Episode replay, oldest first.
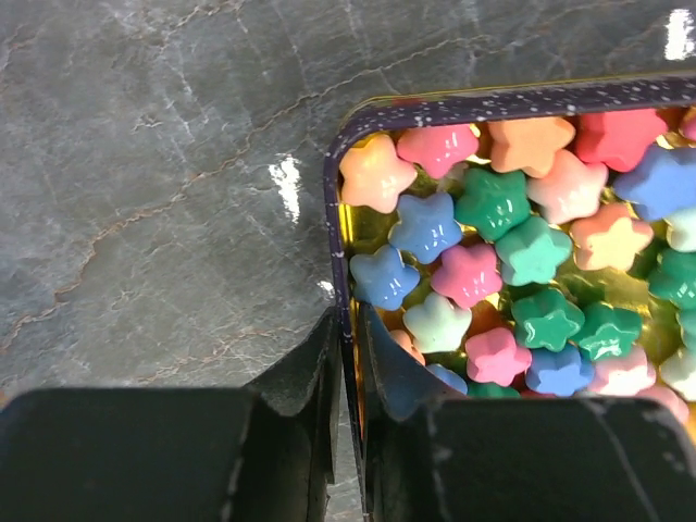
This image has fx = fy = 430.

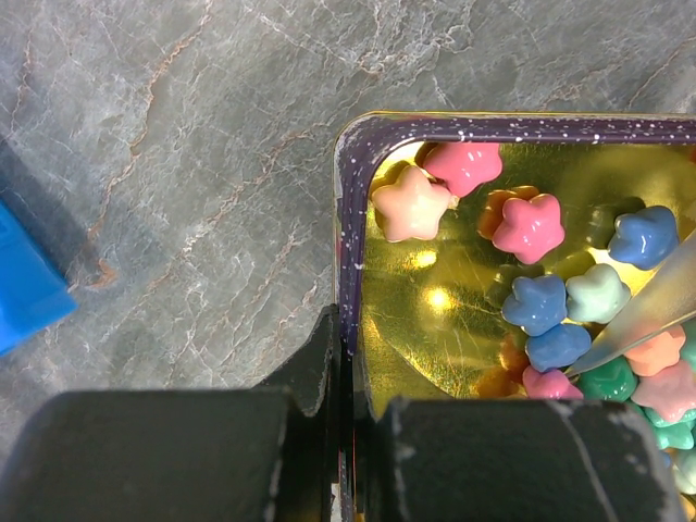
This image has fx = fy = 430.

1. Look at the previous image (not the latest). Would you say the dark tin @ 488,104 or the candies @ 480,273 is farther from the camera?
candies
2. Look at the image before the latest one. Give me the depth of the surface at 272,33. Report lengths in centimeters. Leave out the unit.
12.6
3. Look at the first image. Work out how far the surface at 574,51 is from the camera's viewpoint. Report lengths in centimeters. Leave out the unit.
12.7
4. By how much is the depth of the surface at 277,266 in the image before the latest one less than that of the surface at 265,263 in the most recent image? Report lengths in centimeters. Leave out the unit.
5.1
